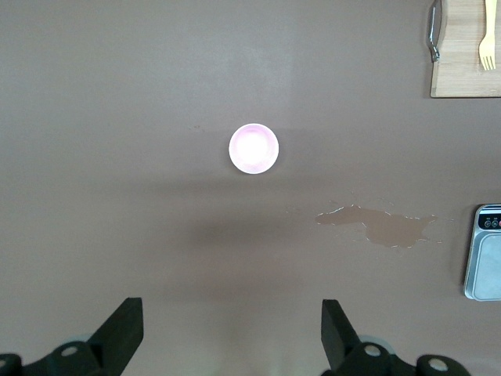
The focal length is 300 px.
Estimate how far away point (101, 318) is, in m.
0.611
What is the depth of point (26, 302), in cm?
59.5
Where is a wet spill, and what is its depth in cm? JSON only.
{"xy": [388, 230], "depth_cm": 59.7}
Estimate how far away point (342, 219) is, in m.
0.587
